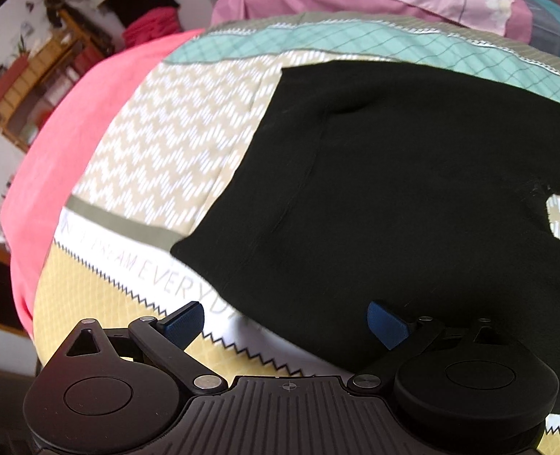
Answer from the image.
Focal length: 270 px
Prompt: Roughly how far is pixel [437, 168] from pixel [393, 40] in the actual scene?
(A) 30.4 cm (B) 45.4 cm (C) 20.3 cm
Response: (C)

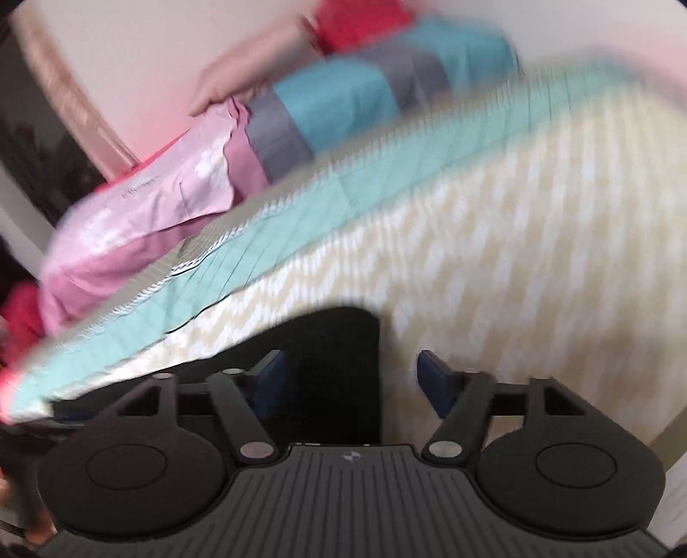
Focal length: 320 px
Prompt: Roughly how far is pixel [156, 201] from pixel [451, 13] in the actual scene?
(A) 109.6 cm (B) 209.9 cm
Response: (A)

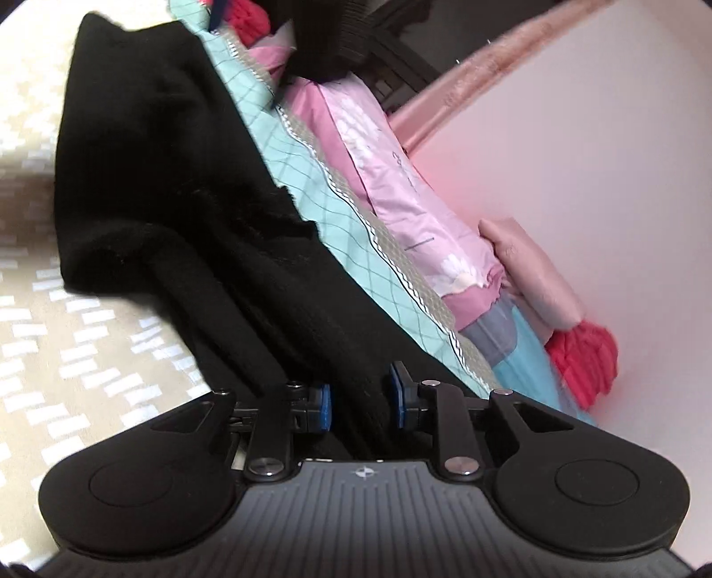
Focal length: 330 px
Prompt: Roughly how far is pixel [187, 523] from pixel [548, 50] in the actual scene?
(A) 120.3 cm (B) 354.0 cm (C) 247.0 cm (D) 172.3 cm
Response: (D)

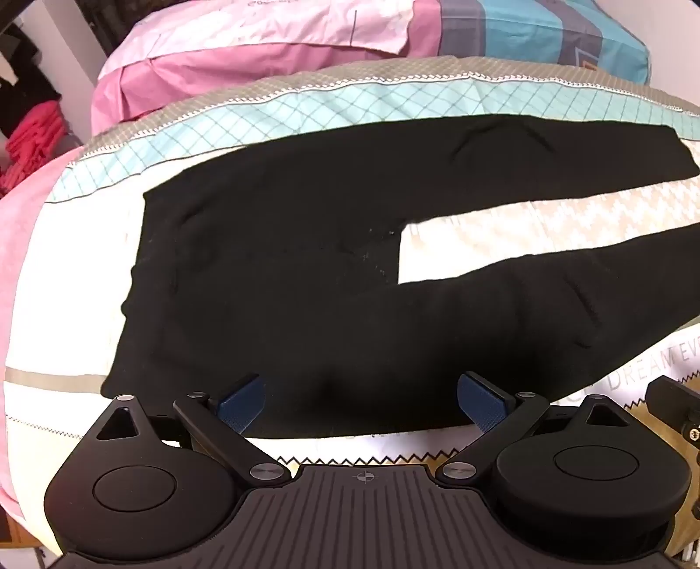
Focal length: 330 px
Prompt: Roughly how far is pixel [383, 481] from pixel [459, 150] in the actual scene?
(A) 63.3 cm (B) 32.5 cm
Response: (B)

